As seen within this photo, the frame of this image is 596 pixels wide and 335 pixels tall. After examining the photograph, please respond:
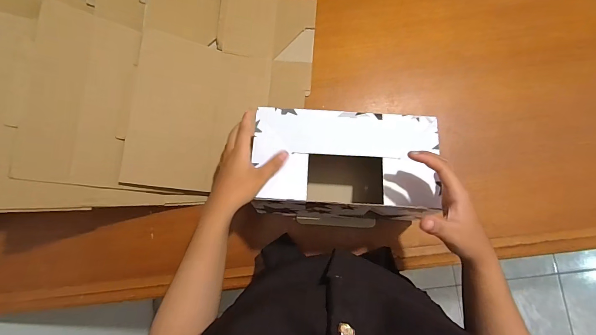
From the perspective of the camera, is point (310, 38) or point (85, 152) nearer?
point (85, 152)

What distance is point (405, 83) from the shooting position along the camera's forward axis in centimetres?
60.3

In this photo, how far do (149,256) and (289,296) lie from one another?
0.38m

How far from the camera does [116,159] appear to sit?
49.9 centimetres

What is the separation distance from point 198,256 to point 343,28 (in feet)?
1.66

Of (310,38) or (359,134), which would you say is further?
(310,38)

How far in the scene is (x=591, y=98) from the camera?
0.57m

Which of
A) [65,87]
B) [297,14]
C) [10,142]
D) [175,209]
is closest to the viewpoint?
[10,142]

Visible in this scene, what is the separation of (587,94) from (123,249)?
884mm

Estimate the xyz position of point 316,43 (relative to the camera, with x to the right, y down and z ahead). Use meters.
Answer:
(0.036, -0.248, 0.631)

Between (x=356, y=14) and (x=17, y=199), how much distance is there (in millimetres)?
637

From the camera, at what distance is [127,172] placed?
0.51 meters

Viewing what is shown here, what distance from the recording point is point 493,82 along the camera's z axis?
0.60 metres

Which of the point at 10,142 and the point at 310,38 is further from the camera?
the point at 310,38

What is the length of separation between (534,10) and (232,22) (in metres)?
0.59

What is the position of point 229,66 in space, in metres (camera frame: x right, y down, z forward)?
(-0.131, -0.193, 0.602)

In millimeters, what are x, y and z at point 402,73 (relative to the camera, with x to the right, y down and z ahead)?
(201, -181, 608)

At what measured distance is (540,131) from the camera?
0.57m

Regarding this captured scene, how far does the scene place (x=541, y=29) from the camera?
1.992 ft

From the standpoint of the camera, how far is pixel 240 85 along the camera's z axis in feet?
1.98

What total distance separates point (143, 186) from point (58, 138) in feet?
0.44

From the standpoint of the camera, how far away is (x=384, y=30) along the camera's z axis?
24.53 inches

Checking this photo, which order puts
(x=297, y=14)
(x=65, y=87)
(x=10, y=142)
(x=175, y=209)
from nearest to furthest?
(x=10, y=142) < (x=65, y=87) < (x=175, y=209) < (x=297, y=14)
